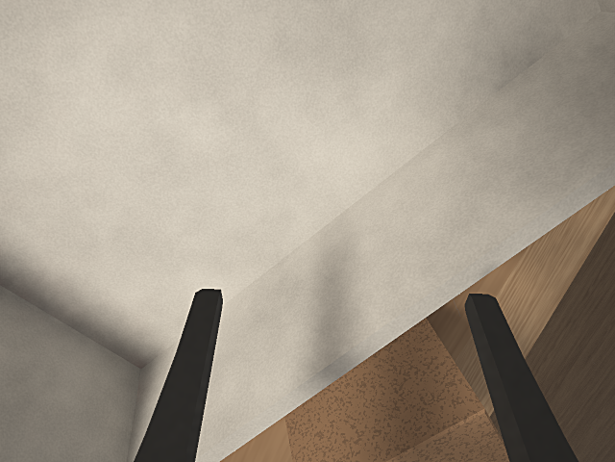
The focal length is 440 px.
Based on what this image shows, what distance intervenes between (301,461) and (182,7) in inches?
6.74

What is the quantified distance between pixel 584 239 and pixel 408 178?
0.119 m

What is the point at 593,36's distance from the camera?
0.158 metres

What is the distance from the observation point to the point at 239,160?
0.541 ft

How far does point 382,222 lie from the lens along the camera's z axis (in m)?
0.163

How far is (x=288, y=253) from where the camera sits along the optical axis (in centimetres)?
19.0

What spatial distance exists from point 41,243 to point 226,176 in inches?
2.89

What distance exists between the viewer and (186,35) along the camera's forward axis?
14.1 cm

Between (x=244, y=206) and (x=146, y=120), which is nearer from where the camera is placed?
(x=146, y=120)

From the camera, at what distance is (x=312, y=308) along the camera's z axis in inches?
6.16

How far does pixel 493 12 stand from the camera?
157mm

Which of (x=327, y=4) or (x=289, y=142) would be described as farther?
(x=289, y=142)

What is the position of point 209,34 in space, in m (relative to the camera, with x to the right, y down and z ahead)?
(-0.032, -0.063, 0.142)

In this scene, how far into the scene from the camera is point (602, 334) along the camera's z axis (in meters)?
1.298

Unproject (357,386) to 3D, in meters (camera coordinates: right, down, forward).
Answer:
(0.022, 0.067, 0.190)

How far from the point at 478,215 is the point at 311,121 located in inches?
2.67
